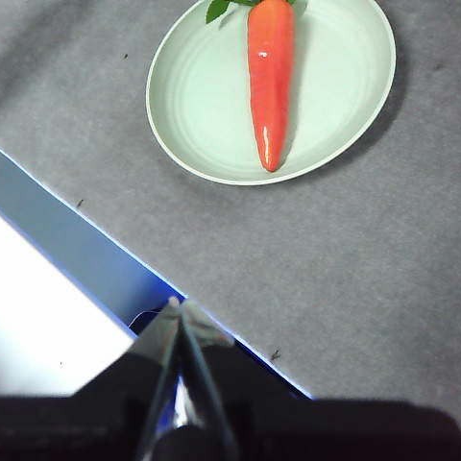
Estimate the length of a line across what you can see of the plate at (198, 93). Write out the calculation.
True span ≈ 19.6 cm
Edges: (146, 92), (388, 92)
Apparent span = 388 − 146 = 242 px
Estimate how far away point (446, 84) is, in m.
0.32
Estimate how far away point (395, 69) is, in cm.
34.1
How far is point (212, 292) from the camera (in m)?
0.34
